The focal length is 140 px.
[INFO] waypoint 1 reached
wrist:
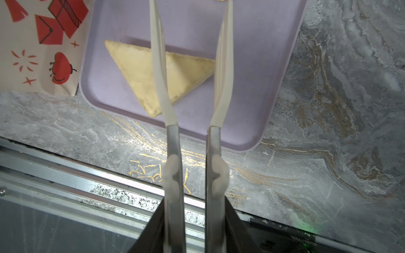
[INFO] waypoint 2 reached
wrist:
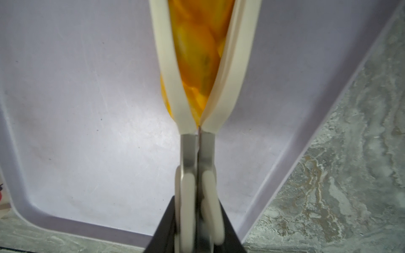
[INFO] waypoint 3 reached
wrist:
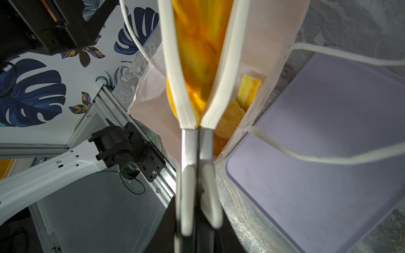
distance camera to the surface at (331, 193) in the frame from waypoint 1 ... 9 inches
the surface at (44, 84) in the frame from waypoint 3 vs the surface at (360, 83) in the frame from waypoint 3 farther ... the surface at (44, 84) in the frame from waypoint 3
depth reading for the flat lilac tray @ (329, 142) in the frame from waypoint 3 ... 12 inches
